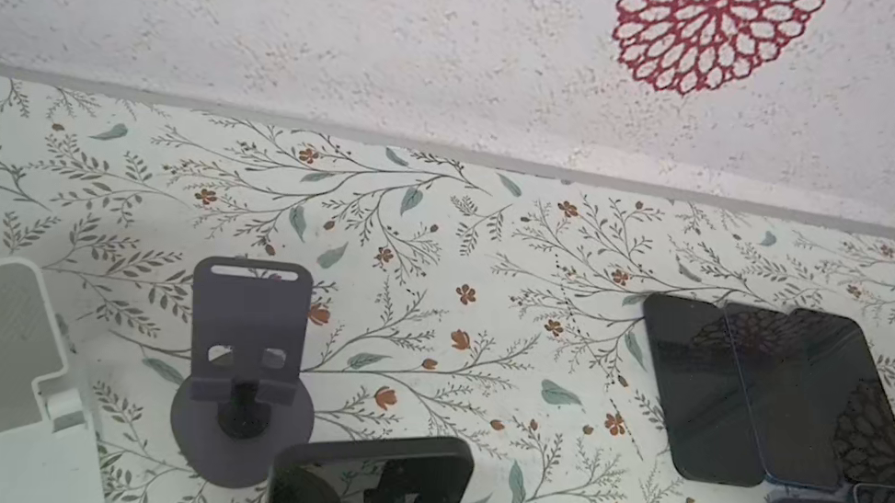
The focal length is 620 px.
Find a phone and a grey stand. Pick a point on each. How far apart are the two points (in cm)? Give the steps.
Phone: pixel (704, 403), depth ≈ 46.6 cm
Grey stand: pixel (244, 410), depth ≈ 37.7 cm
Gap in the image plane ≈ 32.0 cm
Depth gap = 46.6 − 37.7 = 8.9 cm
Distance = √(gap in the image plane² + depth gap²) = √(32.0² + 8.9²) = 33.2 cm
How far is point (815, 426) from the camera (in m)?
0.479
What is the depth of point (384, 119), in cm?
57.5
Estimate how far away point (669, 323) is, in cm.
50.1
